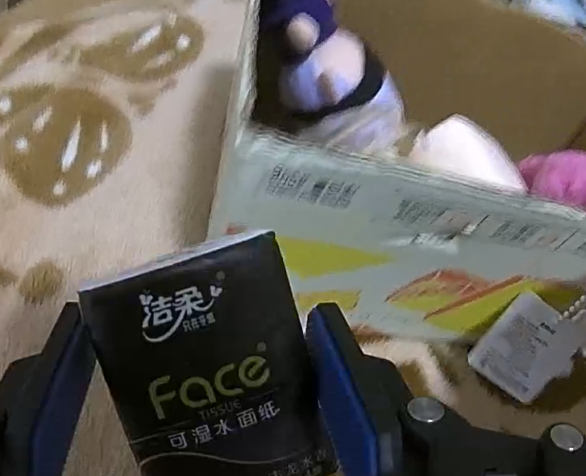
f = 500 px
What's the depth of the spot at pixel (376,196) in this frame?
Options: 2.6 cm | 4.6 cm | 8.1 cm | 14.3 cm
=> 14.3 cm
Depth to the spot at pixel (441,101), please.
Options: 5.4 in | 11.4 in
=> 11.4 in
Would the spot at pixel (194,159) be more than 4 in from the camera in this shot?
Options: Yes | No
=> Yes
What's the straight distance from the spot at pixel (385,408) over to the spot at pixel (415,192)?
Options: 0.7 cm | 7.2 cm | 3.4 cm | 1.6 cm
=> 7.2 cm
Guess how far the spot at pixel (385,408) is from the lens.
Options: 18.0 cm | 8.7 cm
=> 8.7 cm
